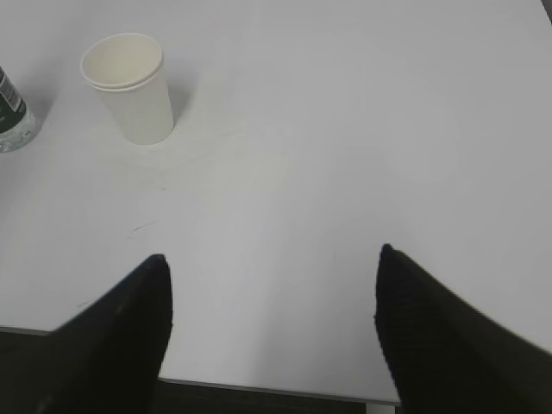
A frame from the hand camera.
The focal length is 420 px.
Were the photo reflected across its horizontal midline, where would the barcode end up, right or left? Answer in JSON.
=> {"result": "left"}
If you numbered the bottle at <20, 127> and the paper cup from left to right, which would get number 1: the bottle at <20, 127> or the paper cup? Answer in JSON.
=> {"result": "the bottle"}
If I tell a helper to swap the paper cup with the bottle at <20, 127>, in which direction would they carry the bottle at <20, 127> across the image, left or right? Answer in JSON.
=> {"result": "right"}
